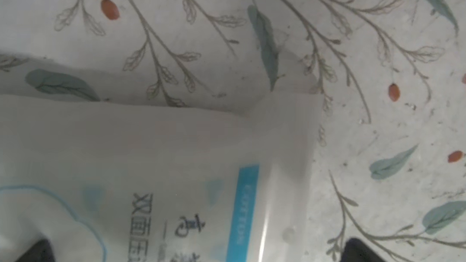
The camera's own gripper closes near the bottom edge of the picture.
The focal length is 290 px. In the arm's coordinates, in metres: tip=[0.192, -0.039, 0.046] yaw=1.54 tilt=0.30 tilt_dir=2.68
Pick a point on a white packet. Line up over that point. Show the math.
White packet: at (163, 196)
Going straight down, the gripper lands at: (193, 252)
Error right in the picture ~ -0.010 m
Error up in the picture ~ 0.020 m
Picture right, in the arm's axes = (cos(yaw), sin(yaw)) = (cos(1.54), sin(1.54)) = (0.031, 1.000)
Picture up, in the arm's axes = (-sin(yaw), cos(yaw)) = (-1.000, 0.031)
Move = error right * picture right + error up * picture up = -0.010 * (0.031, 1.000) + 0.020 * (-1.000, 0.031) = (-0.020, -0.009) m
Goal = tip + move = (0.192, -0.039) + (-0.020, -0.009) = (0.172, -0.048) m
Length of the move = sqrt((-0.020)**2 + (-0.009)**2) = 0.022 m
Lined up already (within 0.02 m)? 0.022 >= 0.02, so no
